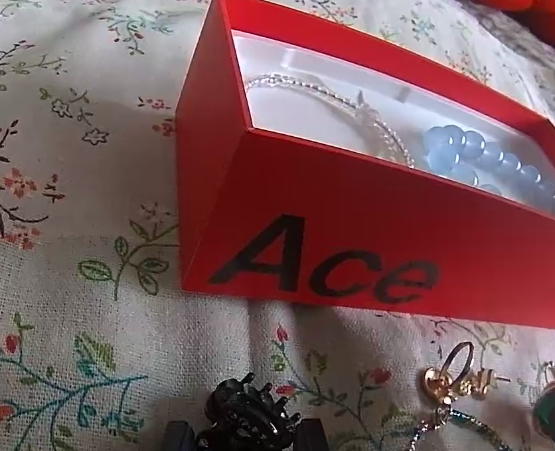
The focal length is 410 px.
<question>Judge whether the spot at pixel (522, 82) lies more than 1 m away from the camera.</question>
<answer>no</answer>
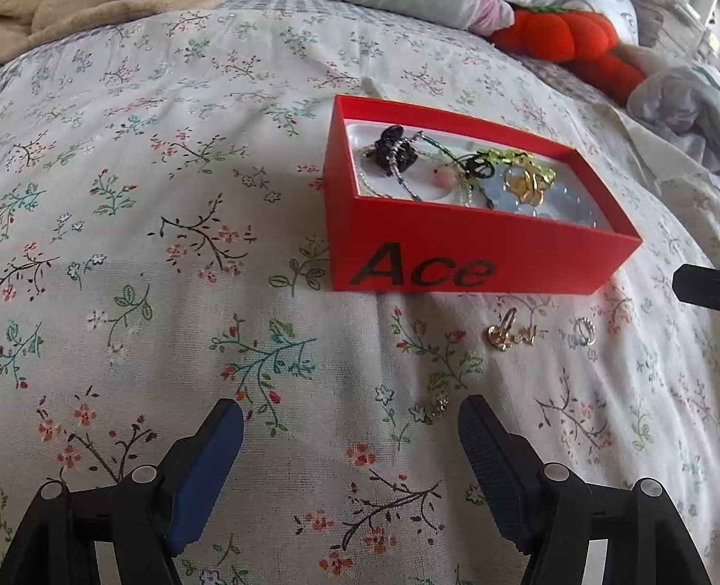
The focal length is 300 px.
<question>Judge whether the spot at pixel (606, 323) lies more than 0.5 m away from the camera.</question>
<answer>no</answer>
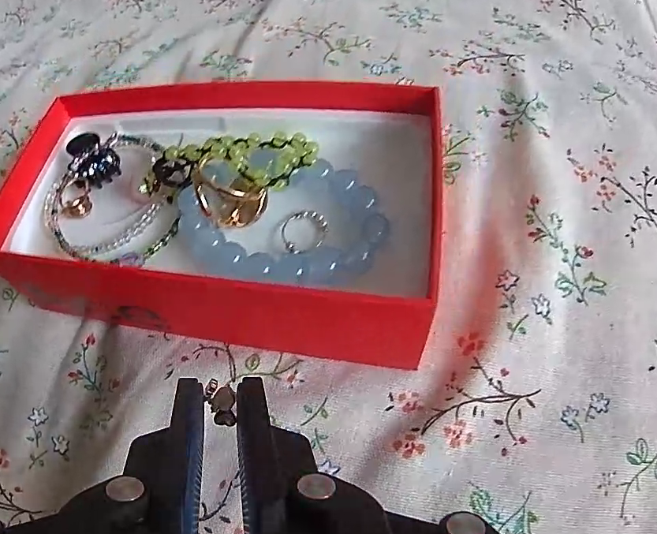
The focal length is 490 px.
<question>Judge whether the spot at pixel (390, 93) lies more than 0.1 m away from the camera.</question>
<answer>yes</answer>
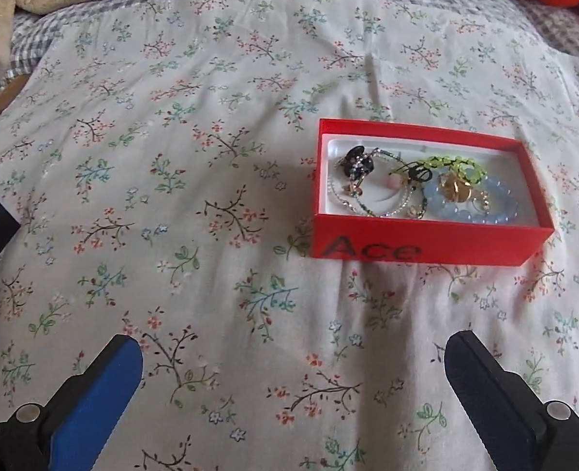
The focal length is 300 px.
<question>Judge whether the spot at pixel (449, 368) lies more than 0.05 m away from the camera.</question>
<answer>yes</answer>
